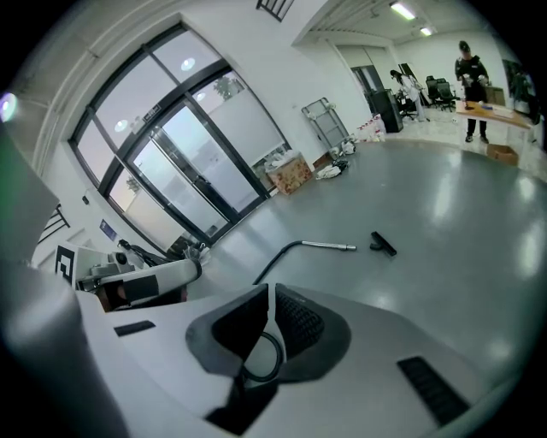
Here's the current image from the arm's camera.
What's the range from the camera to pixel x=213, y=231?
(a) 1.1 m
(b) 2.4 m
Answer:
b
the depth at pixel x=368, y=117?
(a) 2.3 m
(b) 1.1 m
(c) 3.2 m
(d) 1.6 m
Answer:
a
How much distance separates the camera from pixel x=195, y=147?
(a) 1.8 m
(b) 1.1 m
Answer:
a
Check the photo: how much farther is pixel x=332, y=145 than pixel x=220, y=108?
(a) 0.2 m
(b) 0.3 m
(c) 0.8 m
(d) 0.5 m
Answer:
d
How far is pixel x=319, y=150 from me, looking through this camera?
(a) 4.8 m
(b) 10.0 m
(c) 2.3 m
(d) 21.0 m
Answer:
c
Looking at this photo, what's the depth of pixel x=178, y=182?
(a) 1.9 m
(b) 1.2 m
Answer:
a
